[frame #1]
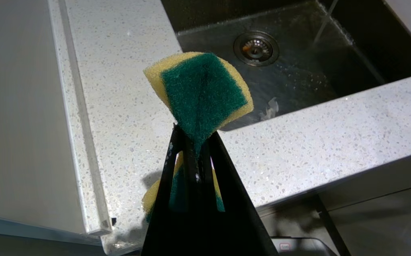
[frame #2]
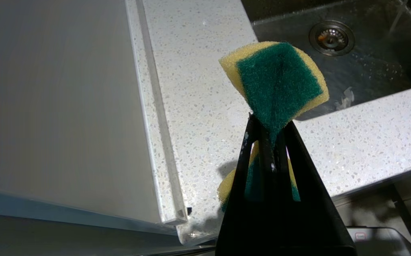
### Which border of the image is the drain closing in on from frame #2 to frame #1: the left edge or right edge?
left edge

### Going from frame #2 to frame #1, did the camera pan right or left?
right

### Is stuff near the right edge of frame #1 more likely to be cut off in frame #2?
yes

